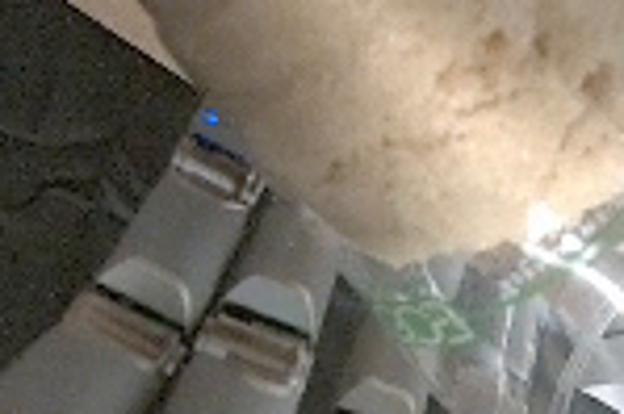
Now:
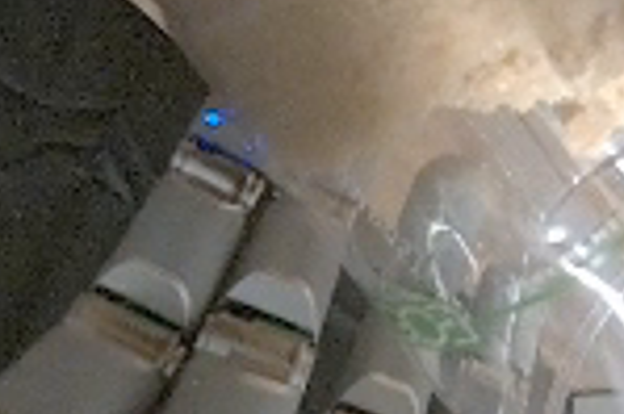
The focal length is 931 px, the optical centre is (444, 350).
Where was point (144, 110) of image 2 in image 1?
[137, 134]
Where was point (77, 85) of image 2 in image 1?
[67, 119]
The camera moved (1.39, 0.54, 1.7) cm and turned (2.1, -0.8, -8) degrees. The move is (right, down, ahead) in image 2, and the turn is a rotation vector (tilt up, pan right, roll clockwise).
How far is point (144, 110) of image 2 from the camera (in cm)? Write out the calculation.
Same point in image 1: (137, 134)
Lens distortion: small, but non-square pixels can throw off triangulation
Estimated depth ≈ 49.7 cm
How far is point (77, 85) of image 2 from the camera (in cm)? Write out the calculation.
Same point in image 1: (67, 119)
Lens distortion: small, but non-square pixels can throw off triangulation
Estimated depth ≈ 46.8 cm
